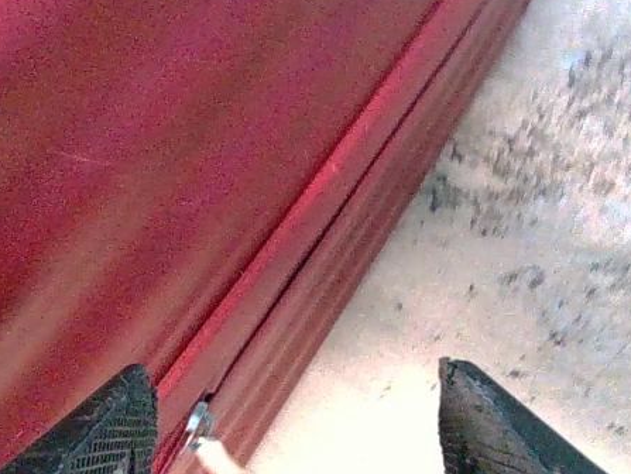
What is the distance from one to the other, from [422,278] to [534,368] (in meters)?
0.066

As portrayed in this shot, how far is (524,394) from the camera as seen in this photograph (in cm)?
25.8

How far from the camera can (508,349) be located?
10.52 inches

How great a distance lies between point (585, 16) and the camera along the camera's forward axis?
0.339 meters

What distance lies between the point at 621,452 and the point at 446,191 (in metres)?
0.144

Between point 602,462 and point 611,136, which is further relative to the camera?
point 611,136

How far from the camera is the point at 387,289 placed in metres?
0.290

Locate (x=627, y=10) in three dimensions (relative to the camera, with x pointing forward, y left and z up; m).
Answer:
(0.335, -0.190, 0.138)

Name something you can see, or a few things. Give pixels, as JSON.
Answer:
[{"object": "luggage", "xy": [122, 79]}]

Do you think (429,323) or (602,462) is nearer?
(602,462)

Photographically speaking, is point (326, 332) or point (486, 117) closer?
point (326, 332)

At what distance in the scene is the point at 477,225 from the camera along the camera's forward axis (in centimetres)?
29.6

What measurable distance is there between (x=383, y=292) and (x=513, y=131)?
120 mm

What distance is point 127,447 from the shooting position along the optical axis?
3.24 inches

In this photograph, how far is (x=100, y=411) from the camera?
74mm

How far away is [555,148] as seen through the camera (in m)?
0.306

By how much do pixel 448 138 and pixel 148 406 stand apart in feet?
0.836

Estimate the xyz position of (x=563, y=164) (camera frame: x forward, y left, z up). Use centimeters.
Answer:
(30.1, -13.3, 3.9)
